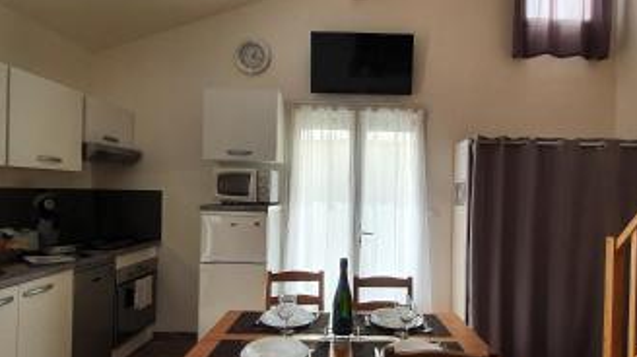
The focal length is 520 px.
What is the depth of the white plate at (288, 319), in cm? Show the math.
Endpoints: (258, 318), (317, 315)
Actual size: about 25.0 cm
Apparent size = sqrt((317 - 258)^2 + (318 - 315)^2) = 59 px
Distance = focal length * actual size / apparent size = 520 * 25.0 / 59 = 220.3 cm
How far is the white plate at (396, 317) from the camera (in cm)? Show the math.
Endpoints: (369, 318), (423, 318)
Actual size: about 23.1 cm
Apparent size = 423 - 369 = 54 px
Distance = focal length * actual size / apparent size = 520 * 23.1 / 54 = 222.4 cm
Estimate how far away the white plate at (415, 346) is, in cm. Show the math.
Endpoints: (387, 347), (442, 347)
Actual size: about 20.1 cm
Apparent size = 442 - 387 = 55 px
Distance = focal length * actual size / apparent size = 520 * 20.1 / 55 = 190.0 cm
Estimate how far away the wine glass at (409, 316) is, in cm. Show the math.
Endpoints: (412, 296), (402, 338)
Actual size: about 18.1 cm
Apparent size = sqrt((412 - 402)^2 + (338 - 296)^2) = 43 px
Distance = focal length * actual size / apparent size = 520 * 18.1 / 43 = 218.9 cm
